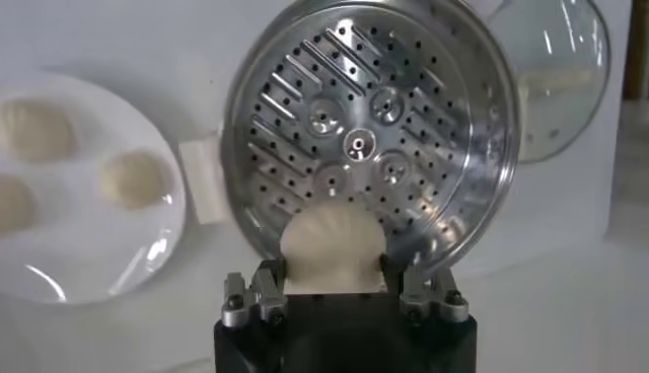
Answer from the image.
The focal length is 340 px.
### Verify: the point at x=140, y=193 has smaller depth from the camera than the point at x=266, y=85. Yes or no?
no

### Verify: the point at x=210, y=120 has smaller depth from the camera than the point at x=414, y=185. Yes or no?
no

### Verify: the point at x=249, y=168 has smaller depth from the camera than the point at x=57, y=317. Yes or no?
yes

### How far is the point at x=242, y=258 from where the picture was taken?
around 550 millimetres

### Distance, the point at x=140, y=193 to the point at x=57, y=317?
around 257 millimetres

